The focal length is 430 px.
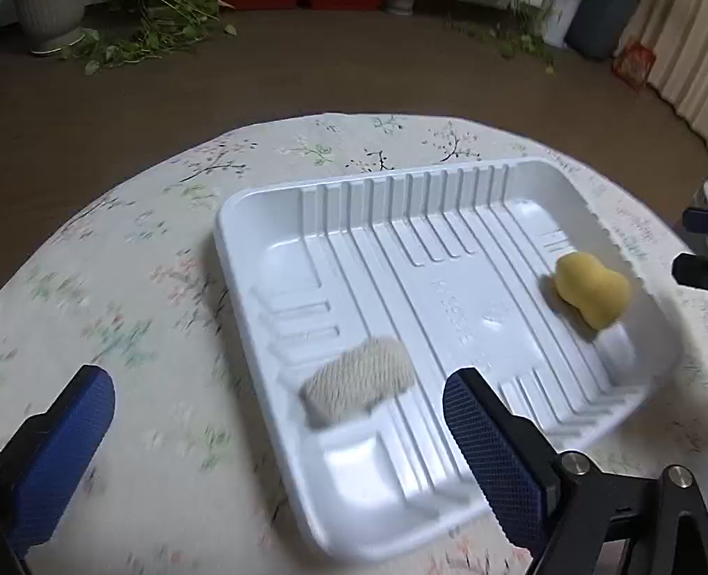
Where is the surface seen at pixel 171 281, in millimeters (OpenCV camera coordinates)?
(-99, -3, 220)

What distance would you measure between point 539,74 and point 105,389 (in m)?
2.083

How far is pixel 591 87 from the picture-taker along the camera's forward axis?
70.14 inches

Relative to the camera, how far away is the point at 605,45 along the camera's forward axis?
196.1 cm

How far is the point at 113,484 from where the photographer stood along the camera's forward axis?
0.155 meters

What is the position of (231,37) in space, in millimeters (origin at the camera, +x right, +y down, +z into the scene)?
(-410, -896, 1302)

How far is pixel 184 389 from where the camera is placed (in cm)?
19.0

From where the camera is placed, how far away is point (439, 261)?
0.892 ft

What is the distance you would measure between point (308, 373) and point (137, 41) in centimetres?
150.2

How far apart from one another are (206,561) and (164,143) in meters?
1.011

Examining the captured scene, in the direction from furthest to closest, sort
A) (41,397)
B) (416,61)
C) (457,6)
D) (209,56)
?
(457,6) > (416,61) > (209,56) > (41,397)

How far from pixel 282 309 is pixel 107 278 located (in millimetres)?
101

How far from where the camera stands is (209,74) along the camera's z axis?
1.143m

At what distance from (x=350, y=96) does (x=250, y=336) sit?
1180 millimetres

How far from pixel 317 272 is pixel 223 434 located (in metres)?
0.107

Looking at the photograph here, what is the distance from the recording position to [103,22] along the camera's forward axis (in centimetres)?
120.6

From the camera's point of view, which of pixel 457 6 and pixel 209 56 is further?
pixel 457 6

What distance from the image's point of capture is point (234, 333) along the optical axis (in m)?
0.212

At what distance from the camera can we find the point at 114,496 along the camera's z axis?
15.3 centimetres

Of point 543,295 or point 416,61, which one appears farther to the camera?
point 416,61

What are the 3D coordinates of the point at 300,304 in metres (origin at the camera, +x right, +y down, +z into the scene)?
(-0.029, 0.009, 0.232)

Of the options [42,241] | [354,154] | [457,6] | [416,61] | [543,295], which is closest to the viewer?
[543,295]
